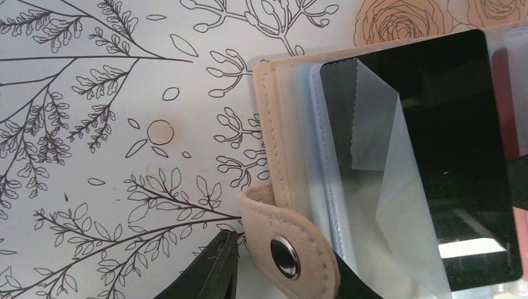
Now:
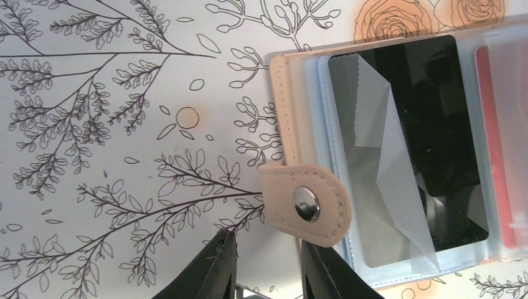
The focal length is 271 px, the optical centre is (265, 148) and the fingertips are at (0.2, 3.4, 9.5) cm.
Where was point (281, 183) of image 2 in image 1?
[259, 223]
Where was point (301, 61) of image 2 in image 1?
[289, 69]
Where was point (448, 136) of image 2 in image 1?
[471, 155]
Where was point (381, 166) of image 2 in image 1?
[386, 193]
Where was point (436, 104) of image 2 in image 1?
[454, 117]
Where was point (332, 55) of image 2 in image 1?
[325, 61]
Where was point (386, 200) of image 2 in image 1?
[388, 238]
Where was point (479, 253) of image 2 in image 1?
[494, 286]
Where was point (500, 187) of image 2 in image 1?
out of view
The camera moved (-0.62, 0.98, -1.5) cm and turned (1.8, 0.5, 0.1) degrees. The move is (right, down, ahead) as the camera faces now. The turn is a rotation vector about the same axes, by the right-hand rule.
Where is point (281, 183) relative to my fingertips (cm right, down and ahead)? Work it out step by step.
Same point in image 1: (259, 223)
Lens distortion: small
Corrected for the turn = (259, 223) rotated by (-1.8, -0.5, -0.1) degrees = (257, 232)
Shift in y = 232 - 183 = 49 px
Pixels from centre = 232 - 148 = 84 px
Depth = (focal length · move down - pixels from centre · move ahead) / shift = (271 · 0.98 - 84 · (-1.5)) / 49 = (265.58 - (-126)) / 49 = 391.58 / 49 = 8.0 cm
Right of the camera = (x - centre x) · depth / focal length = (281 - 265) · 8.0 / 271 = 0.5 cm
Down from the camera = (y - centre y) · depth / focal length = (183 - 148) · 8.0 / 271 = 1.0 cm
From the fingertips = (right, down, depth) - fingertips = (0.5, 1.0, 8.0) - (0.2, 3.4, 9.5) = (0.3, -2.4, -1.5) cm
Between the fingers? no
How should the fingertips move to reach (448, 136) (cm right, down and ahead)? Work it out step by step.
Same point in image 1: (471, 155)
Lens distortion: small
Corrected for the turn = (471, 155) rotated by (-1.8, -0.5, -0.1) degrees = (468, 163)
Shift in y = 163 - 136 = 27 px
Pixels from centre = 163 - 148 = 15 px
Depth = (focal length · move down - pixels from centre · move ahead) / shift = (271 · 0.98 - 15 · (-1.5)) / 27 = (265.58 - (-22.5)) / 27 = 288.08 / 27 = 10.7 cm
Right of the camera ≈ 7.4 cm
Down from the camera ≈ -0.5 cm
From the fingertips = (right, down, depth) - fingertips = (7.4, -0.5, 10.7) - (0.2, 3.4, 9.5) = (7.2, -3.9, 1.2) cm
Between the fingers? no
